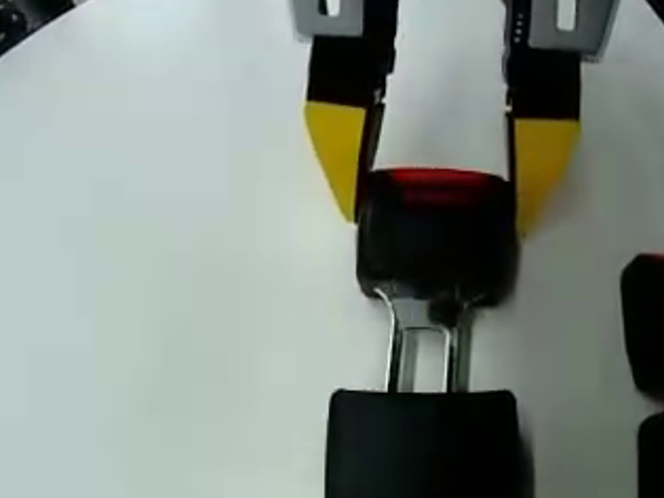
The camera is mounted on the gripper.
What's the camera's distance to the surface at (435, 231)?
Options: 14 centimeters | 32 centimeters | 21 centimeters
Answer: 14 centimeters
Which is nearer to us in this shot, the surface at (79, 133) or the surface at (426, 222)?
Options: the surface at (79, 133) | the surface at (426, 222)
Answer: the surface at (426, 222)
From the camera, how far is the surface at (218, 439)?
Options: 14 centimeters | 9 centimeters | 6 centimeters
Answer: 14 centimeters
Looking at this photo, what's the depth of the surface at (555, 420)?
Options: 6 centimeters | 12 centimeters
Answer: 12 centimeters
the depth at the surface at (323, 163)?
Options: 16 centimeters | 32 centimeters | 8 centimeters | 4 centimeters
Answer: 16 centimeters
